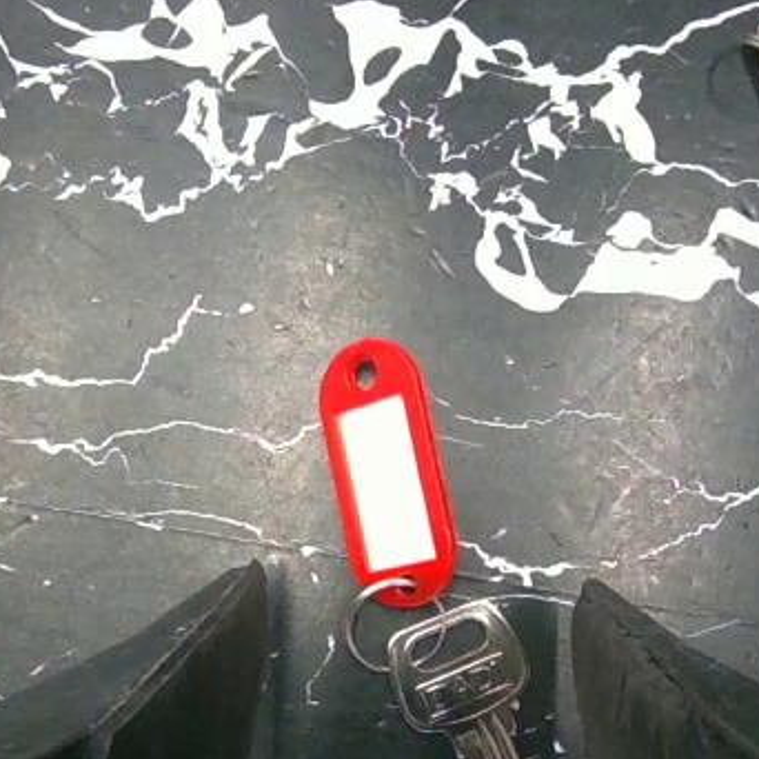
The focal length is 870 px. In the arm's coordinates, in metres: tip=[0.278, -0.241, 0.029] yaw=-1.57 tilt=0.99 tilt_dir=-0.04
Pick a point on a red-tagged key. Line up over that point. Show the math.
Red-tagged key: pixel (469, 702)
Going straight down, the gripper lands at: (406, 595)
Offset right in the image ≈ 0.012 m
Offset up in the image ≈ -0.019 m
Image right, in the arm's axes = (cos(yaw), sin(yaw)) = (cos(-1.57), sin(-1.57)) = (0.001, -1.000)
Image up, in the arm's axes = (-sin(yaw), cos(yaw)) = (1.000, 0.001)
Move = offset right * image right + offset up * image up = 0.012 * (0.001, -1.000) + (-0.019) * (1.000, 0.001) = (-0.019, -0.012) m
Target = tip + move = (0.278, -0.241) + (-0.019, -0.012) = (0.259, -0.253) m
Length of the move = sqrt((-0.019)^2 + (-0.012)^2) = 0.022 m
Lined up before moving (within 0.02 m)? 0.022 >= 0.02, so no
